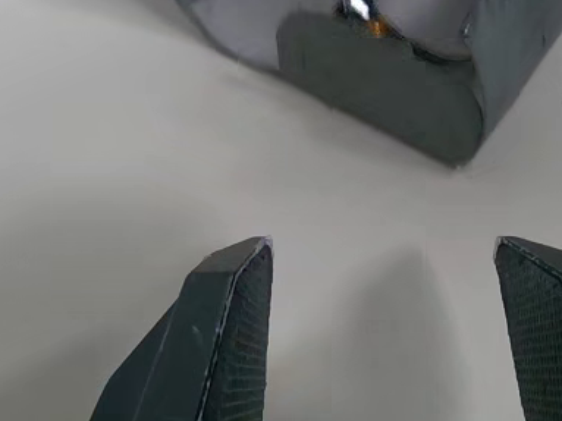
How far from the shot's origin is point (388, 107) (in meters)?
0.142

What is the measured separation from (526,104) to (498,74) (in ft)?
0.099

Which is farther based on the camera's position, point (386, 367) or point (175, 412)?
point (386, 367)

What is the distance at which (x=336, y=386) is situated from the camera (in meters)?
0.111

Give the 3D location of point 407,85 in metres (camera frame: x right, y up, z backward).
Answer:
(0.029, 0.029, -0.132)

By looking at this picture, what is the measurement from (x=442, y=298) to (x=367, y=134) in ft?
0.162

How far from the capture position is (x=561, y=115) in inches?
5.80

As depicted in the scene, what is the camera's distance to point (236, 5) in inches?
6.88

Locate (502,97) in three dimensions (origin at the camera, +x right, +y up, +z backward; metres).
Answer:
(0.052, 0.027, -0.132)

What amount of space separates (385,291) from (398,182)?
3.1 cm

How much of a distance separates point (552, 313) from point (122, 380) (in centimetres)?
5.6

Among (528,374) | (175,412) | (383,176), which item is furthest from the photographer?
(383,176)

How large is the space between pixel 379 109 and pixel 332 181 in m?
0.022

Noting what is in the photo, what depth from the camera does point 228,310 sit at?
2.93 inches

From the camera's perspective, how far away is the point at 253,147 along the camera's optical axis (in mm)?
149

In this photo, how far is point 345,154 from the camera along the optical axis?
146 mm

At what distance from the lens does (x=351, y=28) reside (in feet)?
0.431

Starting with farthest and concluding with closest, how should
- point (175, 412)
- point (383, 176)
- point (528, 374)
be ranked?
point (383, 176) → point (528, 374) → point (175, 412)

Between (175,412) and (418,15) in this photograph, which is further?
(418,15)

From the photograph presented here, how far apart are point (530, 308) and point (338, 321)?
0.042 metres

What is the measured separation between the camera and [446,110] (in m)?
0.130

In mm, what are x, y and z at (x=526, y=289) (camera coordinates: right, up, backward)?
(40, -13, -91)

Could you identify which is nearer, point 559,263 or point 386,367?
point 559,263
